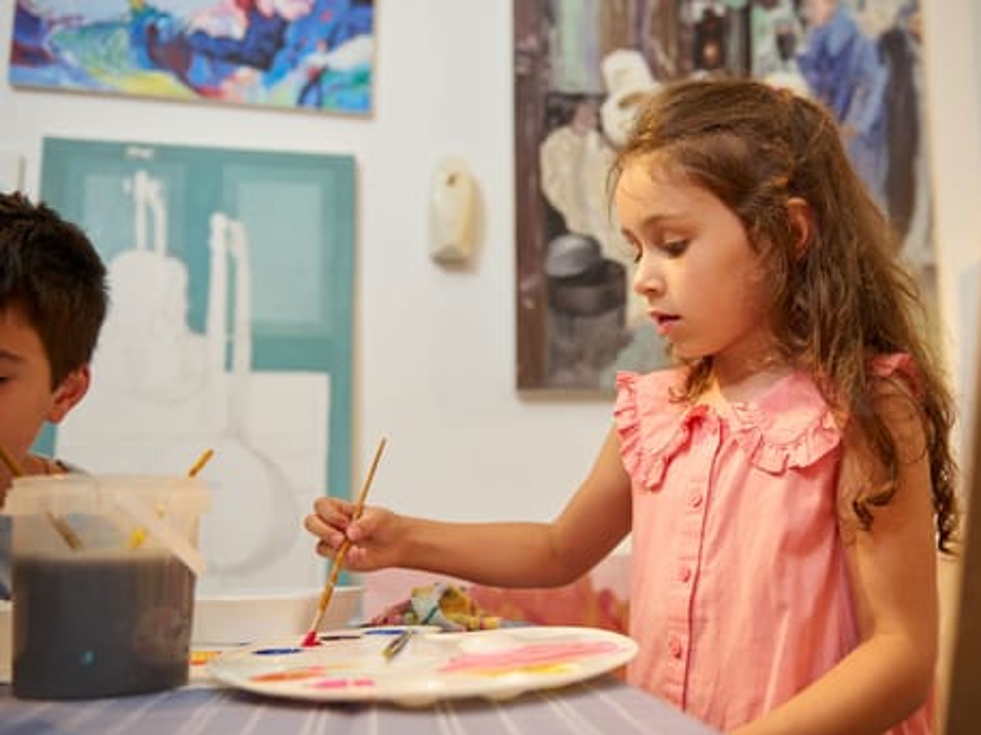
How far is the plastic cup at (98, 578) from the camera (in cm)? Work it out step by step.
Opposite edges: (107, 476), (107, 697)
Real size ≈ 12.4 cm
Apparent size = 697 − 476 = 221 px
Focal length ≈ 1010 px
Distance = focal length × real size ÷ apparent size = 1010 × 12.4 ÷ 221 = 56.7 cm
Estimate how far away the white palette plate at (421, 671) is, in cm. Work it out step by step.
Opposite edges: (207, 666), (624, 666)
Real size ≈ 23.5 cm
Apparent size = 624 − 207 = 417 px
Distance = focal length × real size ÷ apparent size = 1010 × 23.5 ÷ 417 = 56.9 cm
